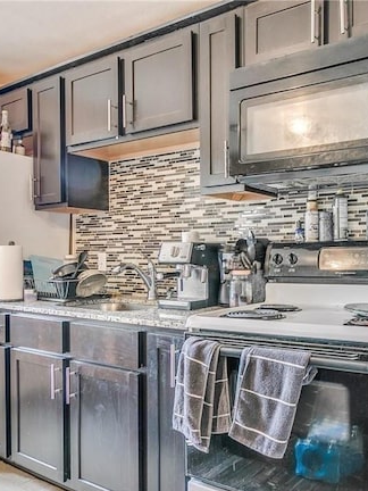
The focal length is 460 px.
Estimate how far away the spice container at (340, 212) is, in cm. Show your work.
Edge pixels: (339, 190), (340, 240)
True span: about 21.7 cm
Span in the image = sqrt((340 - 339)^2 + (240 - 190)^2) = 50 px
Depth = focal length * true span / span in the image = 460 * 21.7 / 50 = 199.6 cm
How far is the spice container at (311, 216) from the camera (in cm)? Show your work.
Edge pixels: (311, 192), (311, 241)
True span: about 22.0 cm
Span in the image = 241 - 192 = 49 px
Depth = focal length * true span / span in the image = 460 * 22.0 / 49 = 206.5 cm
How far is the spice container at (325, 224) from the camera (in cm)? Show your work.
Edge pixels: (325, 210), (326, 241)
True span: about 13.7 cm
Span in the image = sqrt((326 - 325)^2 + (241 - 210)^2) = 31 px
Depth = focal length * true span / span in the image = 460 * 13.7 / 31 = 203.3 cm
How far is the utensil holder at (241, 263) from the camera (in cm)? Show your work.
Edge pixels: (248, 231), (242, 303)
True span: about 33.4 cm
Span in the image = sqrt((248 - 242)^2 + (303 - 231)^2) = 72 px
Depth = focal length * true span / span in the image = 460 * 33.4 / 72 = 213.4 cm
